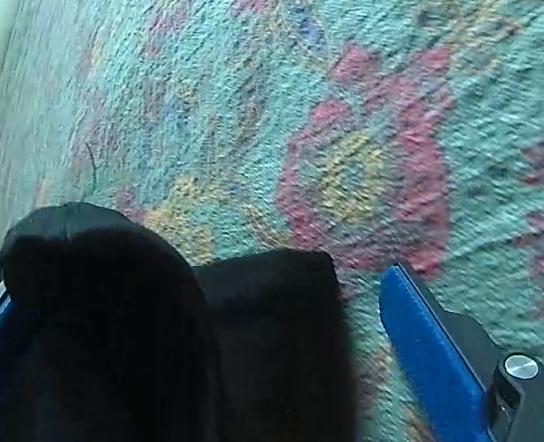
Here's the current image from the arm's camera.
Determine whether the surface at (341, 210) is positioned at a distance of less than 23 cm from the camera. yep
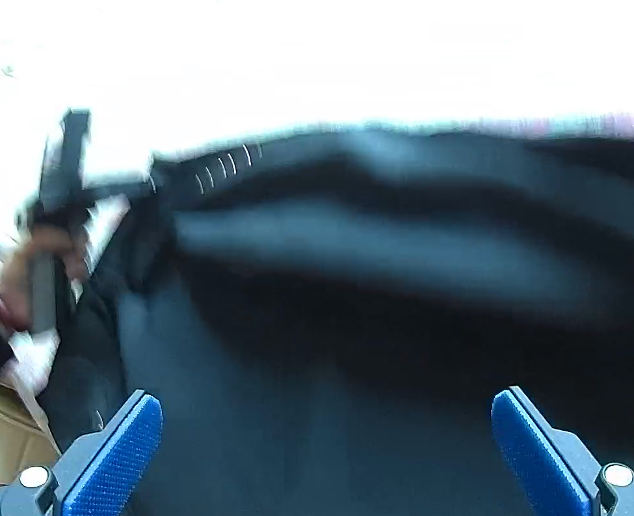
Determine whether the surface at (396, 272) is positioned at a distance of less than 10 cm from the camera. nope
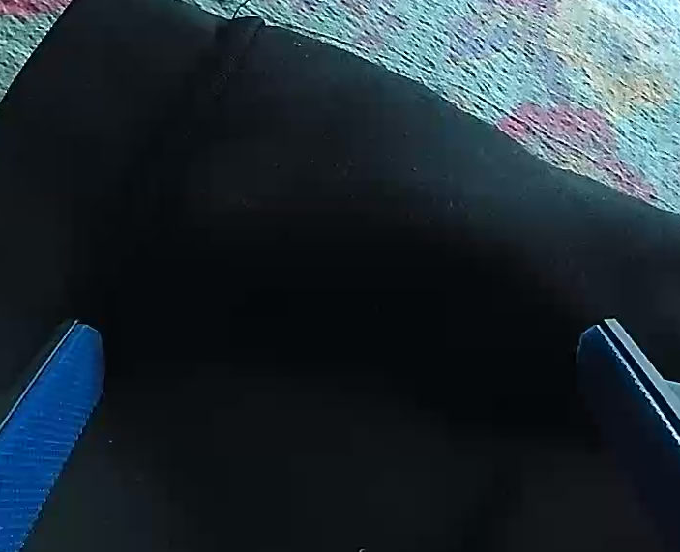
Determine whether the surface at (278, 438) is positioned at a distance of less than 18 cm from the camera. yep
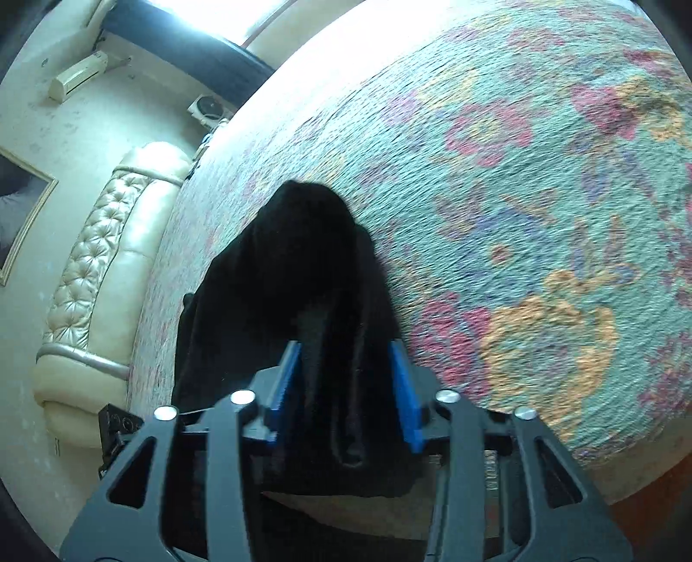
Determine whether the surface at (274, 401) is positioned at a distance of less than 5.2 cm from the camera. nope
